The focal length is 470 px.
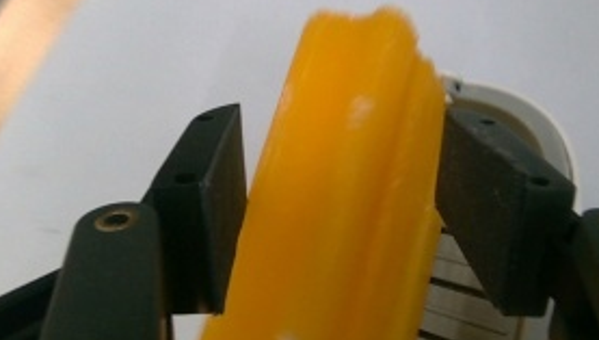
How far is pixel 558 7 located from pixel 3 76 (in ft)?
0.923

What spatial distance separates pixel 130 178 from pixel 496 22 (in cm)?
17.8

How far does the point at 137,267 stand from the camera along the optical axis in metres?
0.064

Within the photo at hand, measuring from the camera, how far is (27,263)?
0.209m

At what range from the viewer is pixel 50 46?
0.241m

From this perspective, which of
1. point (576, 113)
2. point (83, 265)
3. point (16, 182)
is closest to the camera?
point (83, 265)

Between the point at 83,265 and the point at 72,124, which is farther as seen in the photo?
the point at 72,124

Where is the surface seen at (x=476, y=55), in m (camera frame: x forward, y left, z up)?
(0.202, -0.078, 0.050)

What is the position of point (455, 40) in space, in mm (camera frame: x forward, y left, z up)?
(205, -69, 58)

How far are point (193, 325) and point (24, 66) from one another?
0.171 meters

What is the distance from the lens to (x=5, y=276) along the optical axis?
209 mm

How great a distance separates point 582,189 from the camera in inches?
7.17

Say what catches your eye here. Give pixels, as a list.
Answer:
- white container (528, 128)
- orange lid (340, 254)

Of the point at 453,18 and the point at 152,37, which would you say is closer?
the point at 453,18

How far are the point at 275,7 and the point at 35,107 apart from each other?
0.127 meters

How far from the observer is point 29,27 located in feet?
0.857

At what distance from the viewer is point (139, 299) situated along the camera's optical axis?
0.059 m

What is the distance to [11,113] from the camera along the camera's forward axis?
232 millimetres
